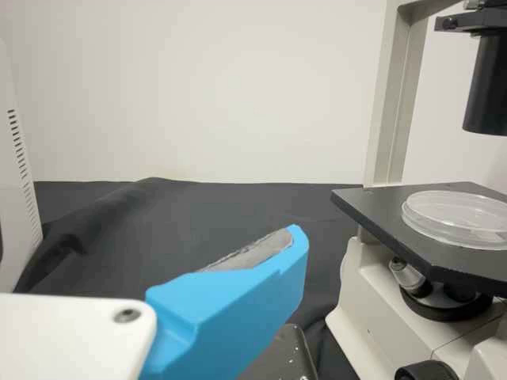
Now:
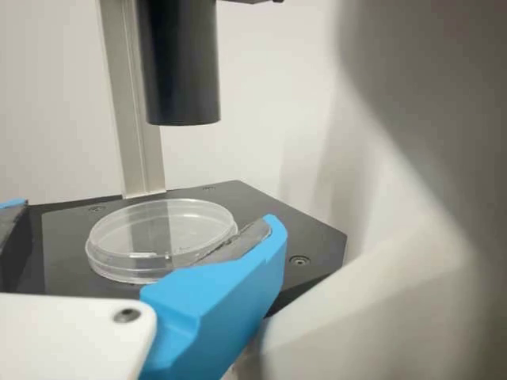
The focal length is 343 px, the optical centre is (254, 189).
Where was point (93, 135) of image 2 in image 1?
[289, 148]
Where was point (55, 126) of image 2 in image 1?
[264, 138]
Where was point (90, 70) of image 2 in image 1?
[300, 95]
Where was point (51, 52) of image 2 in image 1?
[275, 80]
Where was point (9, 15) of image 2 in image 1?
[253, 50]
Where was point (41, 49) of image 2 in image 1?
[269, 77]
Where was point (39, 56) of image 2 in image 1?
[266, 83]
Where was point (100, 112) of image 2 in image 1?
[299, 130]
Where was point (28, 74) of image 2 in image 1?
[255, 96]
